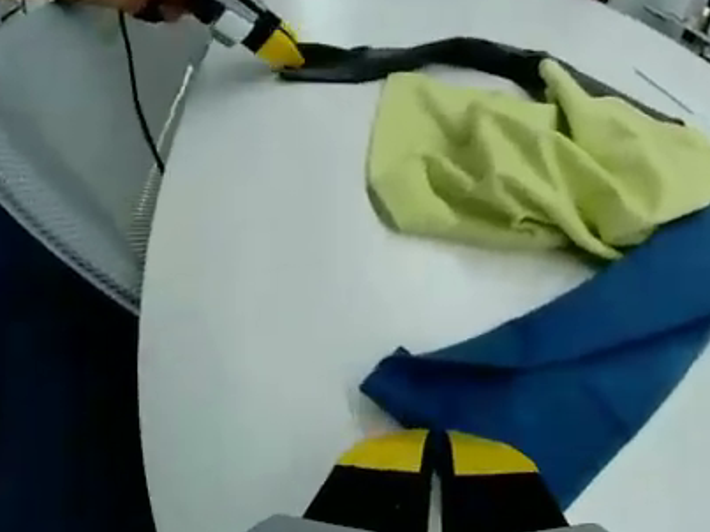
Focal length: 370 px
From the lens, the point at (568, 270) is about 16.0 cm away.
From the viewpoint of this photo, the point at (281, 390) is 13.3 cm away.
The camera sees the point at (201, 191) at a depth of 20.8 cm.
